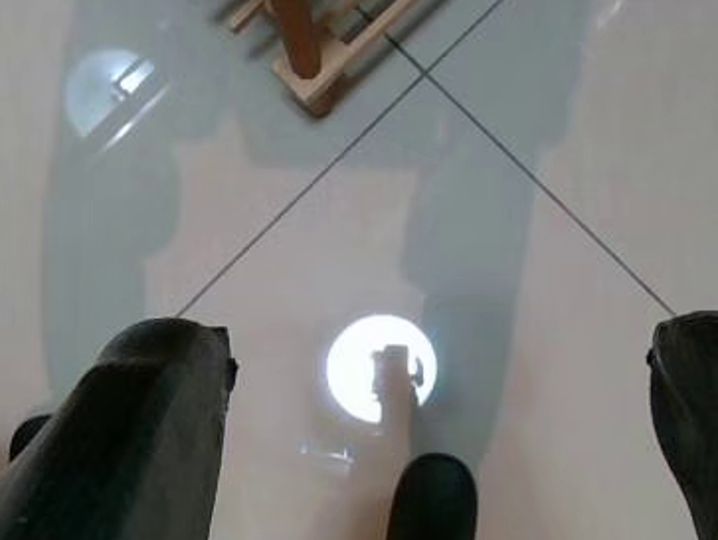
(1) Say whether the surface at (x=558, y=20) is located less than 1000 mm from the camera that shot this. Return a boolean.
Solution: true
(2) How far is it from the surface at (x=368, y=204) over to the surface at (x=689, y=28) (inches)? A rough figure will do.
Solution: 13 in
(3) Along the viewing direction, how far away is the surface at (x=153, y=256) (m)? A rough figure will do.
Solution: 0.69 m
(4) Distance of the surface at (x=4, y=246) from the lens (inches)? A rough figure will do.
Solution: 28 in
